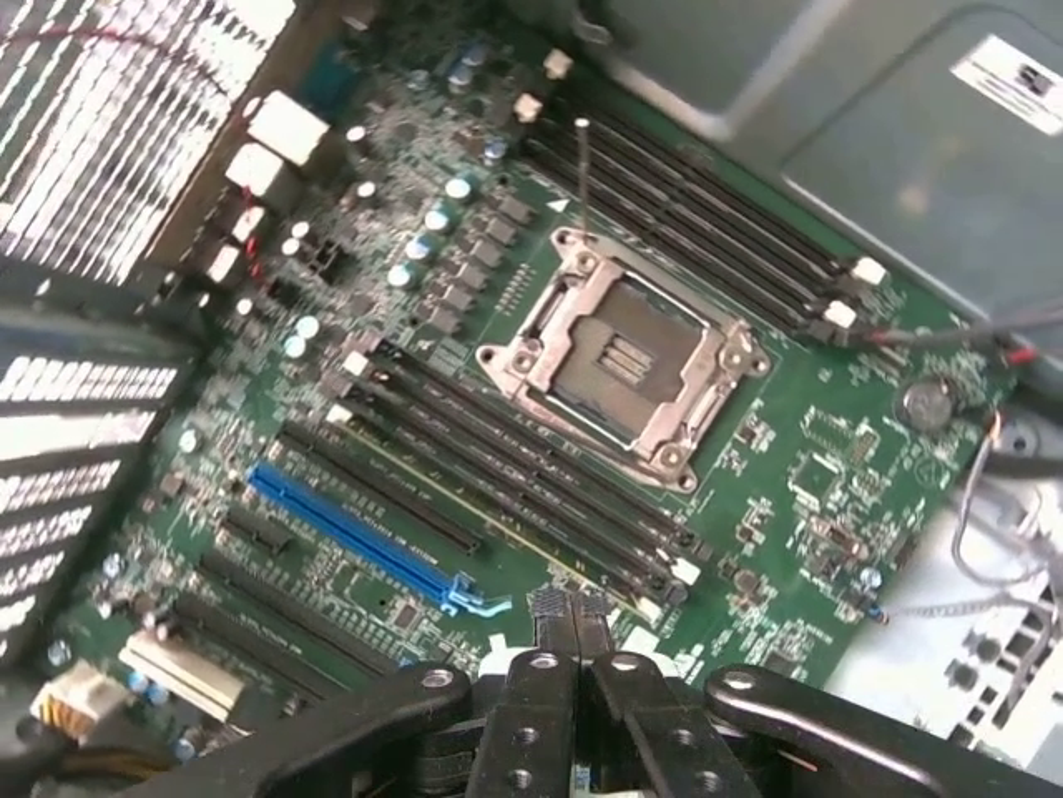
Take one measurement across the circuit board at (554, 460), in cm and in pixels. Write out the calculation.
True size ≈ 27.7 cm
Endpoints: (232, 310), (866, 606)
Apparent size = √((866 - 232)² + (606 - 310)²) = 700 px
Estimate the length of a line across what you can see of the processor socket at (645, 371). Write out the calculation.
True size ≈ 8.5 cm
Endpoints: (537, 304), (716, 415)
Apparent size = √((716 - 537)² + (415 - 304)²) = 211 px
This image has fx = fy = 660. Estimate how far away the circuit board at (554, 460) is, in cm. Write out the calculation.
Distance from the camera = focal length · true size / apparent size = 660 · 27.7 / 700 = 26.1 cm
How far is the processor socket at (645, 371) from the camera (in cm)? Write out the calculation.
Distance from the camera = focal length · true size / apparent size = 660 · 8.5 / 211 = 26.6 cm
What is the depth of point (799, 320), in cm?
26.6
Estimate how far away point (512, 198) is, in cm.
25.9
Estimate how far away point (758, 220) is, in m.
0.263
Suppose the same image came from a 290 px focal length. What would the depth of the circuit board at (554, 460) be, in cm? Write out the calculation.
Distance from the camera = focal length · true size / apparent size = 290 · 27.7 / 700 = 11.5 cm
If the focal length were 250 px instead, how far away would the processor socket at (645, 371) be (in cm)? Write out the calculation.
Distance from the camera = focal length · true size / apparent size = 250 · 8.5 / 211 = 10.1 cm
